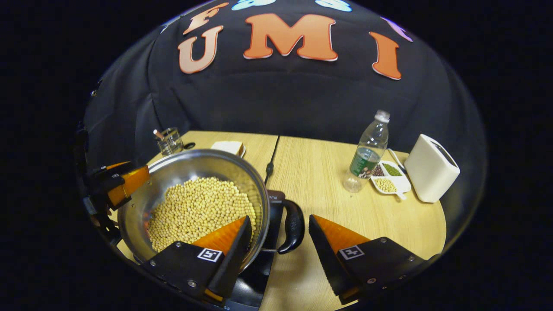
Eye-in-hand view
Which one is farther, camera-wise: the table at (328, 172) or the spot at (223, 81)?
spot at (223, 81)

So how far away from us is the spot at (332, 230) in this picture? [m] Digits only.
0.108

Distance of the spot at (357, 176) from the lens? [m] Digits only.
0.297

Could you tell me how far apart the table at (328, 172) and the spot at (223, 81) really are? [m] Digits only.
0.575

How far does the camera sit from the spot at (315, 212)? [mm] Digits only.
283

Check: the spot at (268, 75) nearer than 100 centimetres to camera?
Yes.

